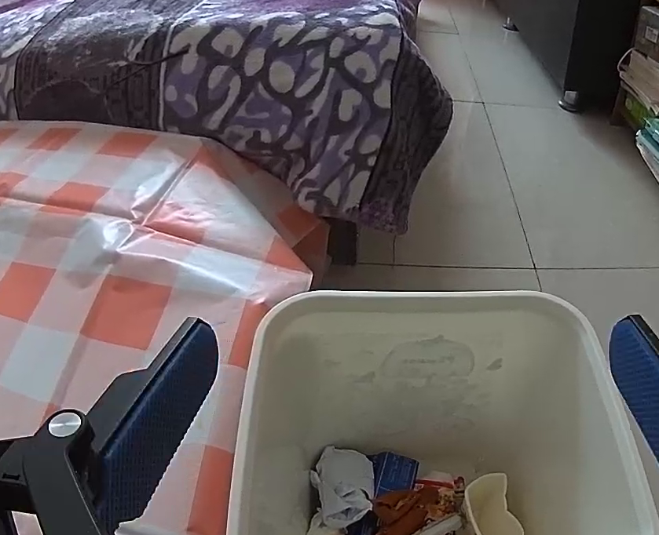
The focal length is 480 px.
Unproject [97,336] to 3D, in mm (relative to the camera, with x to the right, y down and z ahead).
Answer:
(-162, 52, 308)

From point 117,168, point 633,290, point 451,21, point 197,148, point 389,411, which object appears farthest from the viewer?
point 451,21

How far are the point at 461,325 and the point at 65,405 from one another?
0.277 meters

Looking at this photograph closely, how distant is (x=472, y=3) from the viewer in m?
1.883

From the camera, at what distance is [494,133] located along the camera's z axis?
100.9cm

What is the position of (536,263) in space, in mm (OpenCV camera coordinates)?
(322, -1, 713)

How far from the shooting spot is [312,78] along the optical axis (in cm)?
49.5

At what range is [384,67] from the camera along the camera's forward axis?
0.510 m

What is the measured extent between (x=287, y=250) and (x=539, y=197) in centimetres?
60.5

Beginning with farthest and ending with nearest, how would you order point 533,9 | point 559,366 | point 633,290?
point 533,9 > point 633,290 > point 559,366

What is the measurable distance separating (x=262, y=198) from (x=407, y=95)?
20.9 cm

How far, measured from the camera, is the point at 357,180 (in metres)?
0.537

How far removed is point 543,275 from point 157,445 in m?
0.703

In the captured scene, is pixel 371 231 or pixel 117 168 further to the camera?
pixel 371 231

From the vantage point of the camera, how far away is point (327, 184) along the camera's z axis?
1.696 ft

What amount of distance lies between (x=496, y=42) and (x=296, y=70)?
1.285 metres

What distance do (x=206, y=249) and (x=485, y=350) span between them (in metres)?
0.232

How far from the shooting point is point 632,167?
89.5 cm

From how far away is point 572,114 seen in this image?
1.080m

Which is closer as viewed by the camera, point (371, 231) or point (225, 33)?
point (225, 33)

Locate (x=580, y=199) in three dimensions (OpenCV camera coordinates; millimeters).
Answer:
(470, -119, 821)

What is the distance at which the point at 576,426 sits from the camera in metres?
0.292
